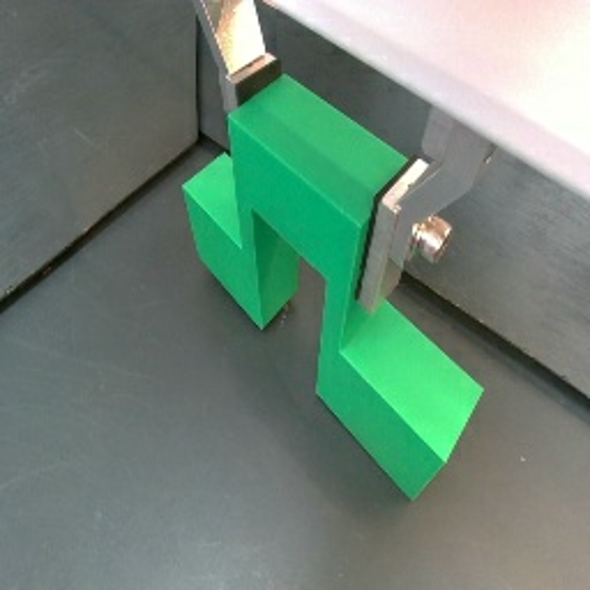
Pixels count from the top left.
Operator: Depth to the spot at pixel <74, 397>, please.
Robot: 0.197 m.
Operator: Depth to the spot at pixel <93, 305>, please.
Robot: 0.228 m.
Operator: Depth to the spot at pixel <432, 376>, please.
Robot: 0.156 m.
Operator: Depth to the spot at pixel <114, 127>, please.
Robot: 0.262 m.
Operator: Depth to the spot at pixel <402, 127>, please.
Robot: 0.222 m.
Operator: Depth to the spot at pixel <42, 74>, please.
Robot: 0.237 m.
